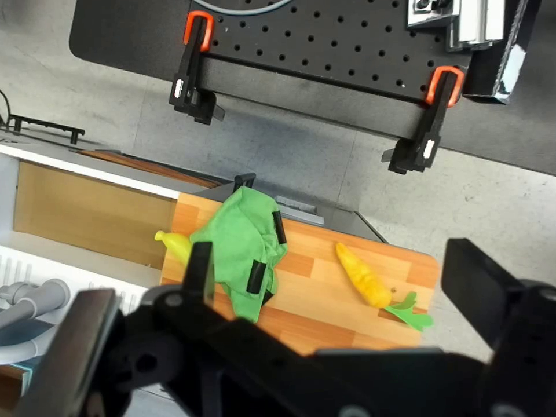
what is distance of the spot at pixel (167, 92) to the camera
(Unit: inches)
47.9 in
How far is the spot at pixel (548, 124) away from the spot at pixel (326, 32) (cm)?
24.7 cm
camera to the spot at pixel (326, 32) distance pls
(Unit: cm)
45.3 cm
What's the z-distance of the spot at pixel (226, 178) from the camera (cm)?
120.9 cm
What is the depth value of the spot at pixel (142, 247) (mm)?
767 mm
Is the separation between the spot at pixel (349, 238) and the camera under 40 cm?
No
